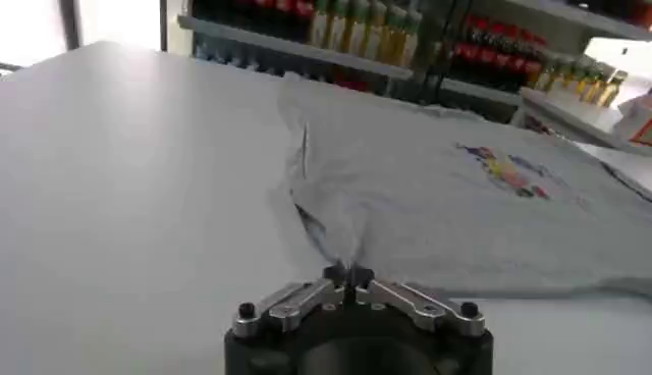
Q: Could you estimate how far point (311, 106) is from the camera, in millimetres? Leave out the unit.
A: 496
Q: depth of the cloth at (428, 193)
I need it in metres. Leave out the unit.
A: 0.36
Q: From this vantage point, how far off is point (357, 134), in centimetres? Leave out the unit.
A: 45
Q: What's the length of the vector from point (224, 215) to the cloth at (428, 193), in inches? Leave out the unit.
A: 8
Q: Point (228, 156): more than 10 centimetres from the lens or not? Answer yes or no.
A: Yes.
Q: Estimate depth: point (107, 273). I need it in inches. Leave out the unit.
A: 7
